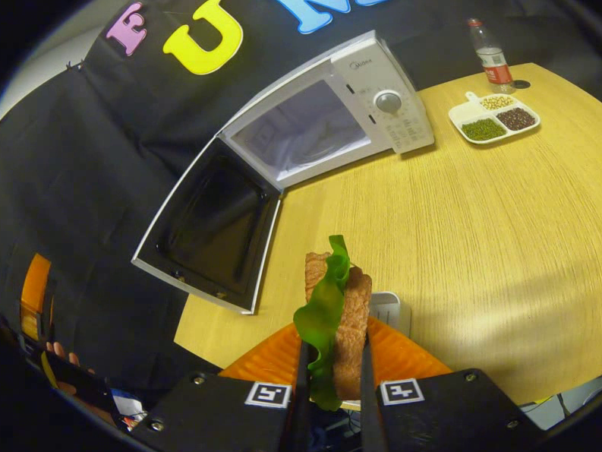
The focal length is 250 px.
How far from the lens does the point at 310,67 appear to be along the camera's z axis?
0.323 metres

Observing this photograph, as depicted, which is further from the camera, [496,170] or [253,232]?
[253,232]

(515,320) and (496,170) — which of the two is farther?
(496,170)

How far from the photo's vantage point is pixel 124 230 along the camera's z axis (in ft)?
3.473

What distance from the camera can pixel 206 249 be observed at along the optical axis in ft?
1.248

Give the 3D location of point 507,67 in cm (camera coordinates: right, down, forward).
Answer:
(41.2, -37.4, 25.3)

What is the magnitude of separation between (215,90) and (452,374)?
938 millimetres

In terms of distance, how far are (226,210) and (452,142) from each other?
1.456 ft

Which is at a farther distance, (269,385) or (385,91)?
(385,91)

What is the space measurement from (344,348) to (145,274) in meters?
1.256

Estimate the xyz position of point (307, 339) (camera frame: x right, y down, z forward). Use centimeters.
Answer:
(0.1, 6.2, 10.6)

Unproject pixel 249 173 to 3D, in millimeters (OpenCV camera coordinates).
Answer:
(-119, -132, 529)

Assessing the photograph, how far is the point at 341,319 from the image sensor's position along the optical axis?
118 millimetres

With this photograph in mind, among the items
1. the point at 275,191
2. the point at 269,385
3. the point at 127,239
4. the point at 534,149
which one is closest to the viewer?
the point at 269,385

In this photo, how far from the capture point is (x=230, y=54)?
0.561m

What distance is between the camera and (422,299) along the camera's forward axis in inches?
9.67

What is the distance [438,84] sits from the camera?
50.2 cm

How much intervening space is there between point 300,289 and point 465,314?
0.251m

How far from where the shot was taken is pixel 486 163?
0.916ft

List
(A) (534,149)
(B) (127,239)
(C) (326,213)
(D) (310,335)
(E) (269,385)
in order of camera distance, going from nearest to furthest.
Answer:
(E) (269,385) → (D) (310,335) → (A) (534,149) → (C) (326,213) → (B) (127,239)

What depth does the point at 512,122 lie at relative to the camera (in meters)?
0.259

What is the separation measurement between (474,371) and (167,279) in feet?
1.178

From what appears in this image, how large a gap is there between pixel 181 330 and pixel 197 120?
0.819 metres
